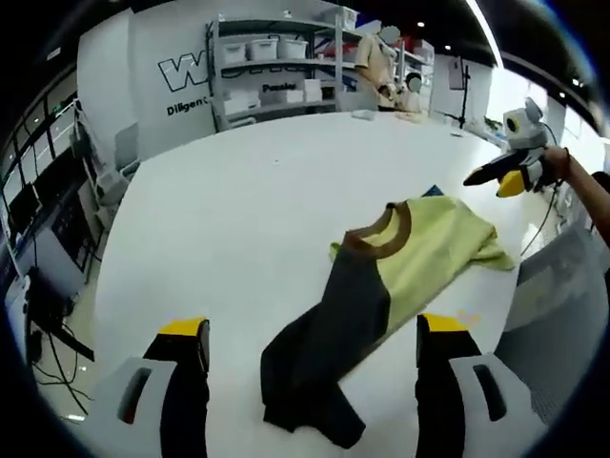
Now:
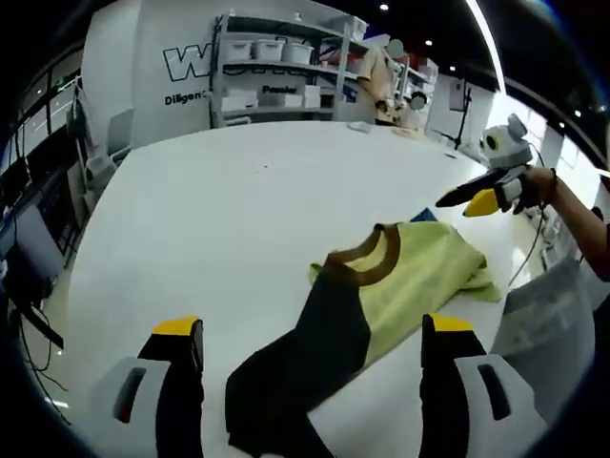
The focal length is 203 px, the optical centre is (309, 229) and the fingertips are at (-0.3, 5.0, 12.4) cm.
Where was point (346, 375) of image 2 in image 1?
[372, 341]
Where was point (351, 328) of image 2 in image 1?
[372, 297]
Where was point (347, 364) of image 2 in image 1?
[371, 331]
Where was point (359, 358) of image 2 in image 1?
[382, 324]
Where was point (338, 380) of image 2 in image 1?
[365, 346]
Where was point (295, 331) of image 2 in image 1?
[321, 303]
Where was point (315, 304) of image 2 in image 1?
[337, 278]
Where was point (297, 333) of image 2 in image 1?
[323, 305]
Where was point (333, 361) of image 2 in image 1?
[359, 325]
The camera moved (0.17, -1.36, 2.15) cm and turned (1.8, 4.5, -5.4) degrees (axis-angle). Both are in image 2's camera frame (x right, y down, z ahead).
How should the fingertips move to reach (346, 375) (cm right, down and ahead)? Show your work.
Same point in image 1: (372, 341)
Lens distortion: too large to triangulate
Depth ≈ 14.1 cm
Right of the camera ≈ 3.2 cm
Down from the camera ≈ 12.7 cm
Offset = (right, down, depth) − fingertips = (3.2, 12.7, 14.1) − (-0.3, 5.0, 12.4) = (3.5, 7.7, 1.7) cm
If I closed now, would that point be between the fingertips? no
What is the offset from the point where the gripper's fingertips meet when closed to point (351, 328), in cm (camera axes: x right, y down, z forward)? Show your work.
Same point in image 1: (372, 297)
Lens distortion: too large to triangulate
Depth ≈ 16.5 cm
Right of the camera ≈ 3.8 cm
Down from the camera ≈ 9.0 cm
Offset = (right, down, depth) − fingertips = (3.8, 9.0, 16.5) − (-0.3, 5.0, 12.4) = (4.1, 4.0, 4.1) cm
If I closed now, would that point be between the fingertips? no
